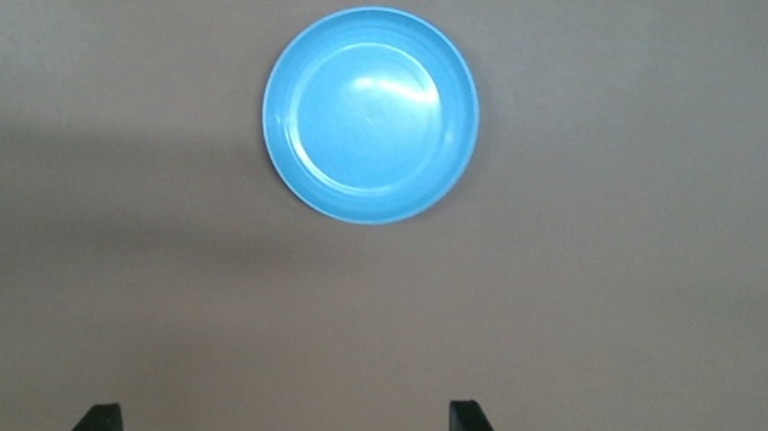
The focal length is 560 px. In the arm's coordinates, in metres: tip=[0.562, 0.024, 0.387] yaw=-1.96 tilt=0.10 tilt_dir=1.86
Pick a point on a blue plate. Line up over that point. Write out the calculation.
Blue plate: at (370, 98)
Spot straight below the gripper: (339, 200)
Gap right in the picture ≈ 0.029 m
Gap up in the picture ≈ 0.097 m
Picture right, in the arm's axes = (cos(yaw), sin(yaw)) = (cos(-1.96), sin(-1.96)) = (-0.379, -0.925)
Picture up, in the arm's axes = (-sin(yaw), cos(yaw)) = (0.925, -0.379)
Move = gap right × picture right + gap up × picture up = 0.029 × (-0.379, -0.925) + 0.097 × (0.925, -0.379) = (0.079, -0.064) m
Target = tip + move = (0.562, 0.024) + (0.079, -0.064) = (0.641, -0.040) m
Distance to move = √(0.079² + (-0.064)²) = 0.102 m
Lined up before moving (within 0.02 m)? 0.102 ≥ 0.02, so no
